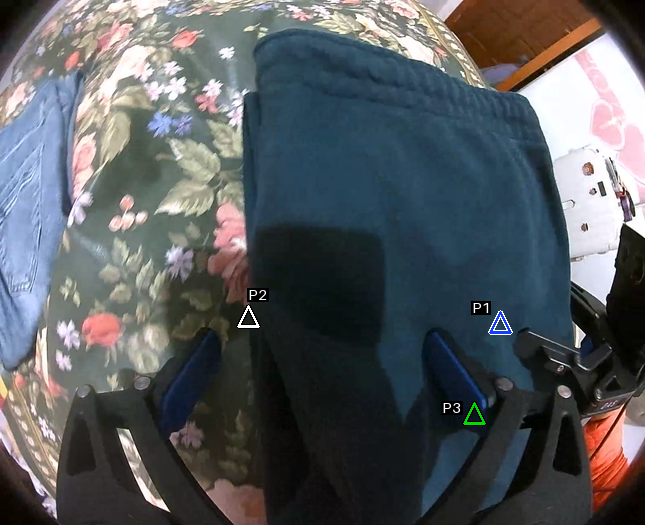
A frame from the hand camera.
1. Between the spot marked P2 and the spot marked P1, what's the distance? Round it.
6 inches
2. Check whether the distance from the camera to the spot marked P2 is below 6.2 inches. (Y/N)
Y
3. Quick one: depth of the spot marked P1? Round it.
5 inches
